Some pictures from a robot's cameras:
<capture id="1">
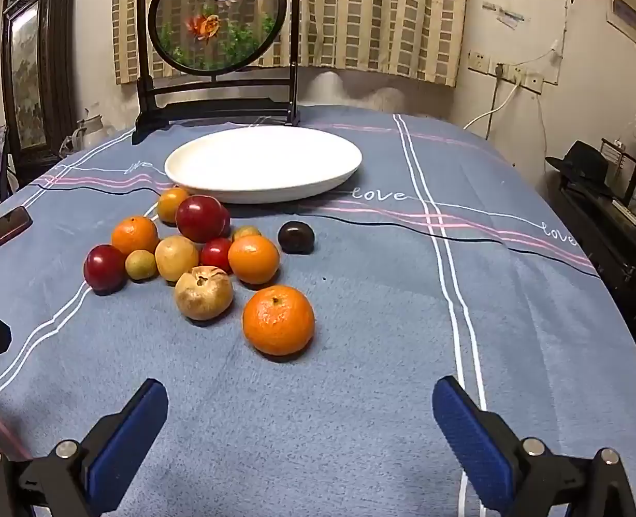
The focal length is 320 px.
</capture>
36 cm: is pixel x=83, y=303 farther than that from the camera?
No
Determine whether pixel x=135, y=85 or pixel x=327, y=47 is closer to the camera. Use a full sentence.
The nearer to the camera, of pixel x=135, y=85 and pixel x=327, y=47, is pixel x=327, y=47.
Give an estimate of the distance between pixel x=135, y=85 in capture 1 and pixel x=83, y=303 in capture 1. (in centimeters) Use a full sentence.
Measured point to point, pixel x=135, y=85 in capture 1 and pixel x=83, y=303 in capture 1 are 147.4 cm apart.
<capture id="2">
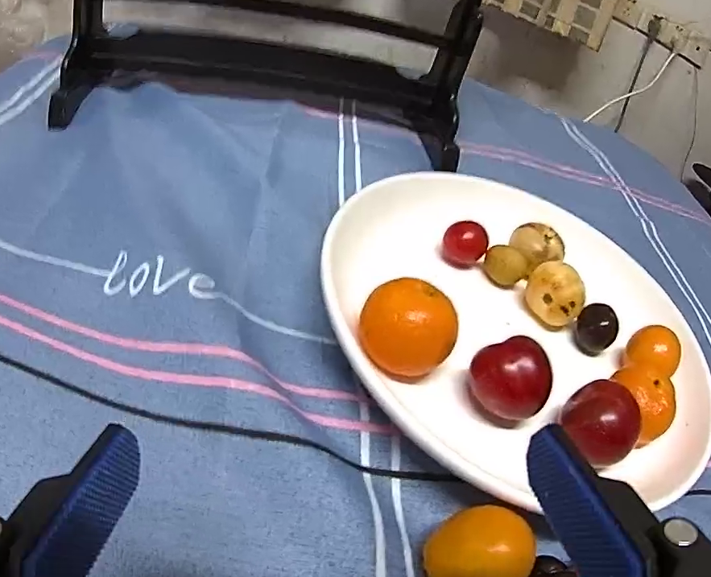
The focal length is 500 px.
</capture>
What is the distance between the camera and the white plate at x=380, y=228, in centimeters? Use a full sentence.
The white plate at x=380, y=228 sits 29.4 cm from the camera.
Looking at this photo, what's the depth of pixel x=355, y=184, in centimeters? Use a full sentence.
Along the camera's viewing axis, pixel x=355, y=184 is 36.4 cm out.
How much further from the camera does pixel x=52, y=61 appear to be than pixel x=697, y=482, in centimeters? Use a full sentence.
The extra depth of pixel x=52, y=61 over pixel x=697, y=482 is 16.6 cm.
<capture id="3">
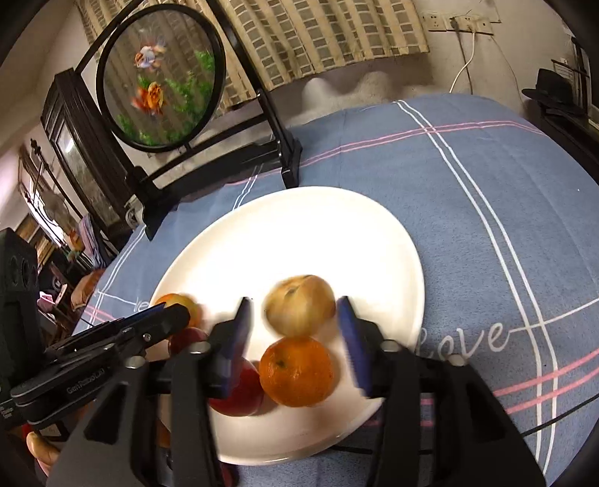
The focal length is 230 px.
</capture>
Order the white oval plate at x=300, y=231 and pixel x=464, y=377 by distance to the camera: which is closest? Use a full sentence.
Of the white oval plate at x=300, y=231 and pixel x=464, y=377, the shallower in depth is pixel x=464, y=377.
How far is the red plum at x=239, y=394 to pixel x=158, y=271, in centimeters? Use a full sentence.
The distance from the red plum at x=239, y=394 to pixel x=158, y=271 is 27.3 cm.
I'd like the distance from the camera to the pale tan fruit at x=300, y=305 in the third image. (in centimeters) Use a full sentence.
The estimated depth of the pale tan fruit at x=300, y=305 in the third image from the camera is 10.7 cm.
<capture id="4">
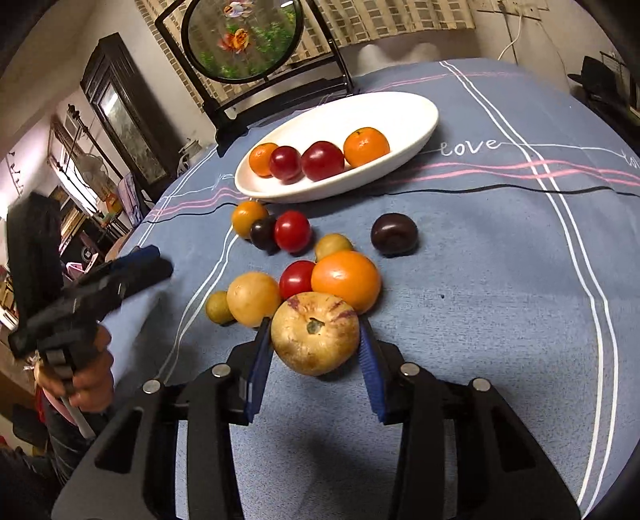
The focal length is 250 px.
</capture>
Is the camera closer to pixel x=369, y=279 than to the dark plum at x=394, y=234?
Yes
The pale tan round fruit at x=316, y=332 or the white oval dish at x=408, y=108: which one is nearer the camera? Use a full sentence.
When the pale tan round fruit at x=316, y=332 and the white oval dish at x=408, y=108 are compared by distance to the camera, the closer is the pale tan round fruit.
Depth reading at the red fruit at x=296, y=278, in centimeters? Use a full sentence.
From the viewpoint of this photo, the red fruit at x=296, y=278 is 15.2 cm away.
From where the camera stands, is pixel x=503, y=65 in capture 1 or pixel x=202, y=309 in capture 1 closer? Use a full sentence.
Checking pixel x=503, y=65 in capture 1 against pixel x=202, y=309 in capture 1, the one with less depth is pixel x=202, y=309 in capture 1.
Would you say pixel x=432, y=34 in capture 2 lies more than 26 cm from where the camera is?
Yes
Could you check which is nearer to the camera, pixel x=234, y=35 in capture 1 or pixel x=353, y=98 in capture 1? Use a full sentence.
Weighing pixel x=234, y=35 in capture 1 against pixel x=353, y=98 in capture 1 for camera distance, the nearer is pixel x=234, y=35 in capture 1.
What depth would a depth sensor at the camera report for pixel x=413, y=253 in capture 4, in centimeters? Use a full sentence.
The scene depth at pixel x=413, y=253 in capture 4 is 15.1 cm.
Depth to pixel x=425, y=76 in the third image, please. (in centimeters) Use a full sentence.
Measured from the camera, pixel x=425, y=76 in the third image is 64.7 cm away.
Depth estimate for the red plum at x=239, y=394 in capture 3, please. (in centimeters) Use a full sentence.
From the lens, the red plum at x=239, y=394 in capture 3 is about 10.9 cm away.
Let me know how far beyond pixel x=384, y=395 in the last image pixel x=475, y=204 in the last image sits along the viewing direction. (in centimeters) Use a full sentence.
The extra depth of pixel x=475, y=204 in the last image over pixel x=384, y=395 in the last image is 8.1 cm.
